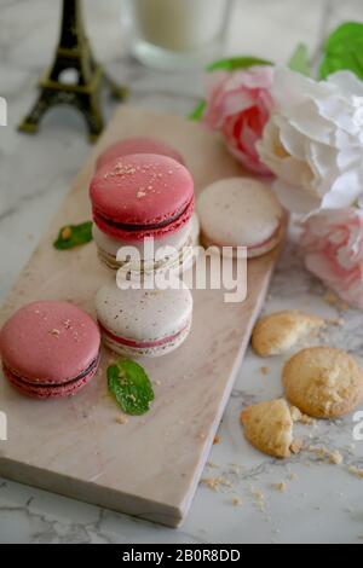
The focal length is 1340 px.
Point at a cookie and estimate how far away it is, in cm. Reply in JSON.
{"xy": [282, 331], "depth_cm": 60.9}
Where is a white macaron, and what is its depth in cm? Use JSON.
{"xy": [154, 255], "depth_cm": 57.7}
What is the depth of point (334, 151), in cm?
60.0
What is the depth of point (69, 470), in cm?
54.3
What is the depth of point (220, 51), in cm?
78.1
